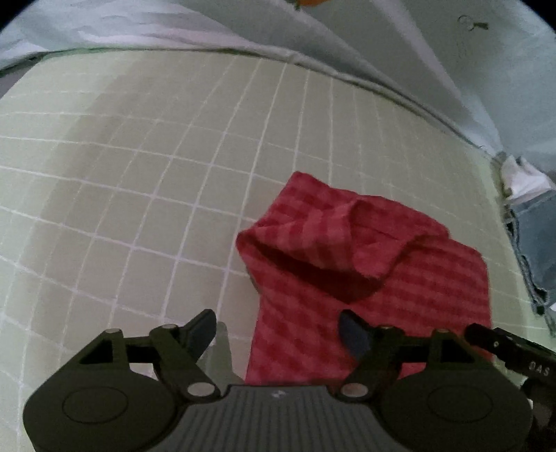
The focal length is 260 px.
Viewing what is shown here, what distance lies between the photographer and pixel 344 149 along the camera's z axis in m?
0.267

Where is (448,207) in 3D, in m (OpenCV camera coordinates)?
(0.227, -0.054, 0.286)

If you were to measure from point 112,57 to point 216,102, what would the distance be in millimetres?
230

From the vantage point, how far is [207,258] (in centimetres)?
18.1

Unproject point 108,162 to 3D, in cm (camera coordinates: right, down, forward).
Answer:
(-15.5, -7.9, 19.0)

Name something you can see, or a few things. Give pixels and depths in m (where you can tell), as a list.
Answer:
- red checked garment (375, 278)
- pale green gridded sheet (139, 174): 0.193 m

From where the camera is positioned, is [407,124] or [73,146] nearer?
[73,146]

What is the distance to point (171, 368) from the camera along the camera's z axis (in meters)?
0.067

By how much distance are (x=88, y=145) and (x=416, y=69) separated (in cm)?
45.8

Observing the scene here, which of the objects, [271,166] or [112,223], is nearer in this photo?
[112,223]

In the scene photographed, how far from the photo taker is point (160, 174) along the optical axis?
0.650 ft

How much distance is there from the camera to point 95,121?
0.203 m

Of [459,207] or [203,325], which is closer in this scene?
[203,325]

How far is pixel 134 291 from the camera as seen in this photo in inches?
6.22

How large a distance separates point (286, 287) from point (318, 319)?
1.15 inches

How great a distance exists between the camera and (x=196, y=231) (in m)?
0.187

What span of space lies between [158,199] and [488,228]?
44.0 centimetres

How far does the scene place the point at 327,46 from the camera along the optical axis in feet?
0.969
